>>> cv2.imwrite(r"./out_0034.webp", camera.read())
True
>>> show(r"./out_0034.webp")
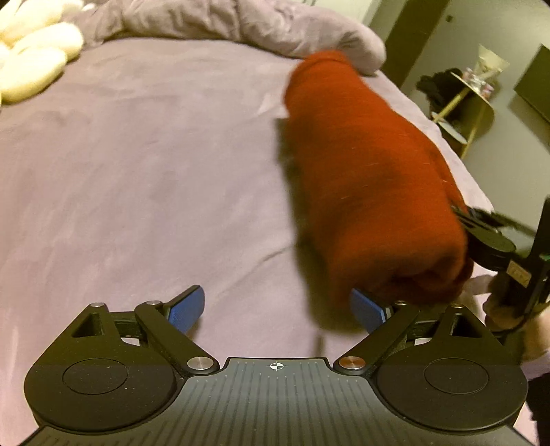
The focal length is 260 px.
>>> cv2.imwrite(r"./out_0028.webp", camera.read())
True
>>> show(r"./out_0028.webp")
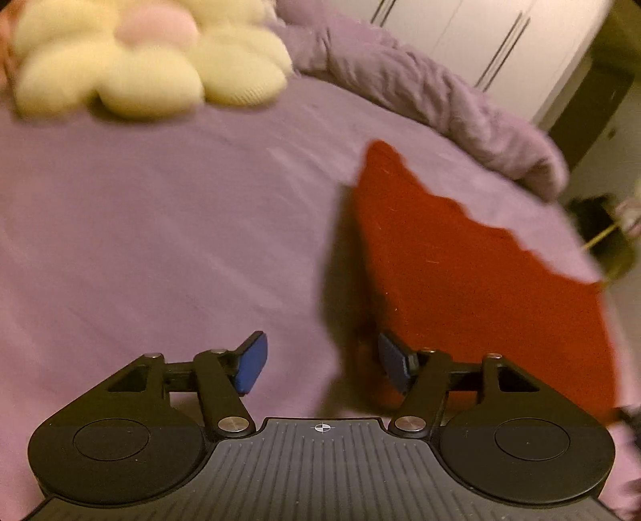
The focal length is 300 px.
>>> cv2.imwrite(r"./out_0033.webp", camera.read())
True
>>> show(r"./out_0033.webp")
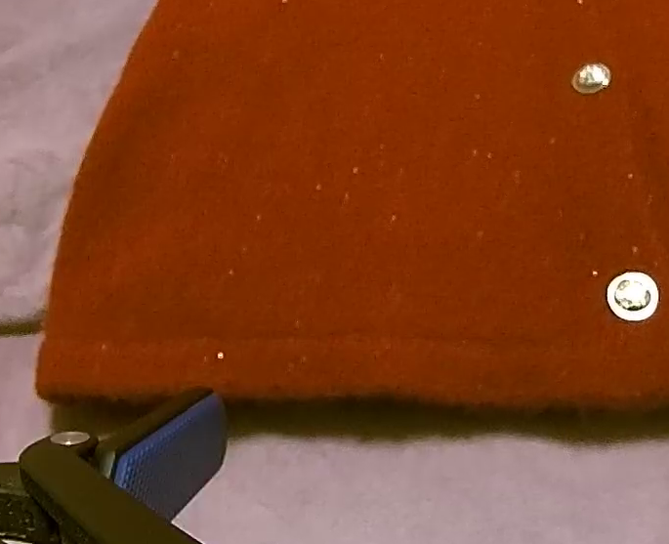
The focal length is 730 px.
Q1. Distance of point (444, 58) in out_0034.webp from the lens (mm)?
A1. roughly 1777 millimetres

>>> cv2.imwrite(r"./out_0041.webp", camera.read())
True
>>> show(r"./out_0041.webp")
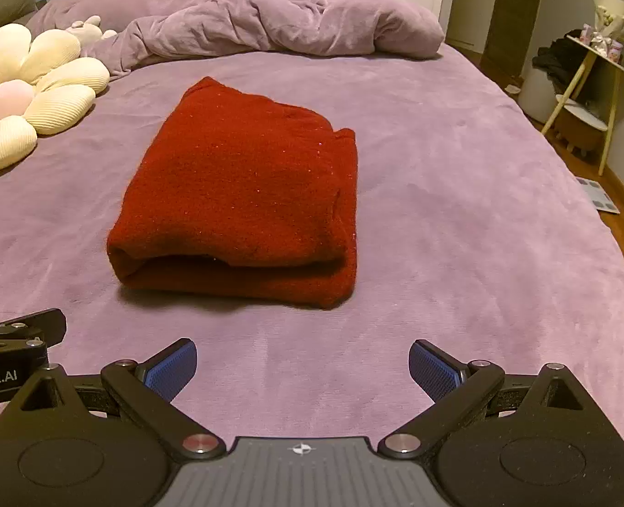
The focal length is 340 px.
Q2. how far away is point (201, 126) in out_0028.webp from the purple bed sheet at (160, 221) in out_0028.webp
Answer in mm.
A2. roughly 180 millimetres

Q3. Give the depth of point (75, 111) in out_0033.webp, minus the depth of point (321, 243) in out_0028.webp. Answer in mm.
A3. 98 millimetres

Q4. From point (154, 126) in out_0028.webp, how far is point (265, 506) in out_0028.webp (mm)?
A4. roughly 382 millimetres

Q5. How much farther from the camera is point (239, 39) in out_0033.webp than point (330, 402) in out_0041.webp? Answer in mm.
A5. 105 millimetres

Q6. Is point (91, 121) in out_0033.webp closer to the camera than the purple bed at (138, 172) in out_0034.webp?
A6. no

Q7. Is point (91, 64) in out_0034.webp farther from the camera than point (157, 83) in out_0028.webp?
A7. yes

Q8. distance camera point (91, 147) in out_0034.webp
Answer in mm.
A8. roughly 228 millimetres

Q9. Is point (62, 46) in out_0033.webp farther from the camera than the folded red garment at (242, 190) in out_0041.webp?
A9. yes

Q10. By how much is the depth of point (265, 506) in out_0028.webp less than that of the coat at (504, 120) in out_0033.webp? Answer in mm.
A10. 266 millimetres

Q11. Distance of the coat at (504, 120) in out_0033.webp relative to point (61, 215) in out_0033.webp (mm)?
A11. roughly 210 millimetres

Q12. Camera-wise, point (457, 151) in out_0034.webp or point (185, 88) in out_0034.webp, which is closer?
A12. point (185, 88) in out_0034.webp

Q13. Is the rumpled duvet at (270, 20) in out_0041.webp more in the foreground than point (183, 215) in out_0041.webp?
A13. no

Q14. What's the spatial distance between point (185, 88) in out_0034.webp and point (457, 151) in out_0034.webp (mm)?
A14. roughly 2220 millimetres

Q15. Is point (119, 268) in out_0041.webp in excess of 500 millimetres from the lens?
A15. no

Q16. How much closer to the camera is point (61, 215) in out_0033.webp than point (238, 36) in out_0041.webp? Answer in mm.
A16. 448 millimetres

